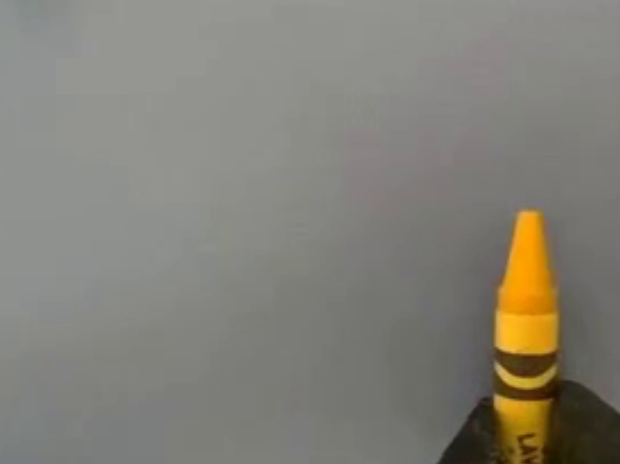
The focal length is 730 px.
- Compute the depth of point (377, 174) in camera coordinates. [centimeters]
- 10.2 cm
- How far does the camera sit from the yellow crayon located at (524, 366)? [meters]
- 0.094 m
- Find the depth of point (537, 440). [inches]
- 3.1 in
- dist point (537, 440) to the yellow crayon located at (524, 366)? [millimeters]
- 15 mm
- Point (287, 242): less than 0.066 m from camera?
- Nope
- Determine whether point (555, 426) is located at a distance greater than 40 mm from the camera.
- Yep
